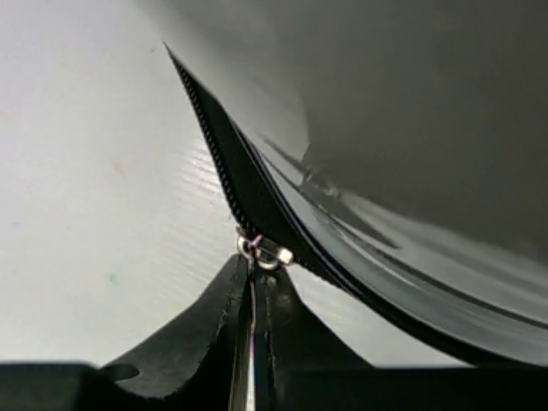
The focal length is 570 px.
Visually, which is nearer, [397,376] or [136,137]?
[397,376]

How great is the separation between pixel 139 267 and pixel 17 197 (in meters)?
0.083

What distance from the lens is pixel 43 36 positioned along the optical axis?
0.310 m

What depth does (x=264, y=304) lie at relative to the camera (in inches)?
4.20

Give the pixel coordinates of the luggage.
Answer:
(458,63)

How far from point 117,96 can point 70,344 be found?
12.5 cm

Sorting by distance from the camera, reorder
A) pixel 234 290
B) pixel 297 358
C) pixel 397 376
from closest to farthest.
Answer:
pixel 397 376 < pixel 297 358 < pixel 234 290

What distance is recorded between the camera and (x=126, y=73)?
29.0 centimetres

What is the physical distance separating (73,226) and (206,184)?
73 mm

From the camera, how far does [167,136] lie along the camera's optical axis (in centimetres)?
27.6

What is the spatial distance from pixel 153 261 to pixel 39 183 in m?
0.081

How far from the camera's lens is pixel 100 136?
0.287 m

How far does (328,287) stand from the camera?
0.799 ft

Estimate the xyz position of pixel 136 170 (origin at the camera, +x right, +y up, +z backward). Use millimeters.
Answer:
(-68, 17, -277)

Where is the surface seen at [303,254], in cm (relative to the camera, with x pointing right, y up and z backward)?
(0.9, -1.5, -17.7)

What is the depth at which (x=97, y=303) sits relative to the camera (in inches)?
10.61

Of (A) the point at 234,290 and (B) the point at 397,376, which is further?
(A) the point at 234,290

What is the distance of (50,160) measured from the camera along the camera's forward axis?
0.293 meters
